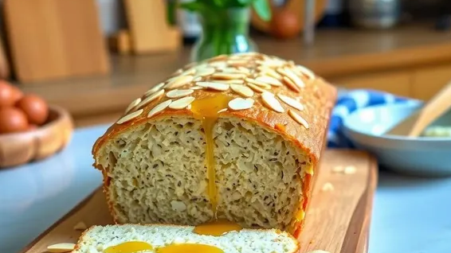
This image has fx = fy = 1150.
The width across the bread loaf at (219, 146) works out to 10 cm.
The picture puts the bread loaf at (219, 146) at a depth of 65 cm.
